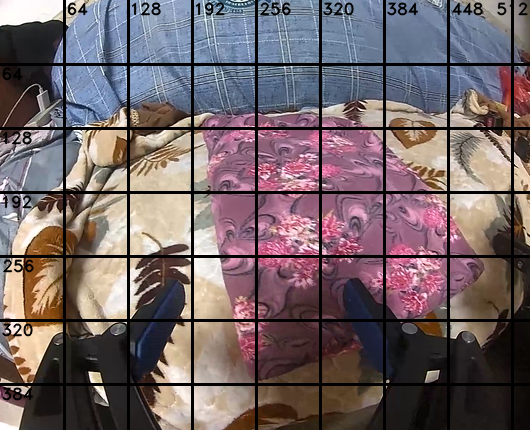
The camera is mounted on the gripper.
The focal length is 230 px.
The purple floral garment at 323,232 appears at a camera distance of 161 mm.
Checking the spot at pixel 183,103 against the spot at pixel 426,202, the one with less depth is the spot at pixel 426,202.
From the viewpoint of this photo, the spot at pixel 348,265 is 154 mm away.
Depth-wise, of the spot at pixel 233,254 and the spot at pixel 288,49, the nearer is the spot at pixel 233,254.
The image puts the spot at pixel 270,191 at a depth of 187 mm.
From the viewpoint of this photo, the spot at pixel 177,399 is 126 mm away.
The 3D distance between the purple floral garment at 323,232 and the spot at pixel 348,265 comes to 30 mm.
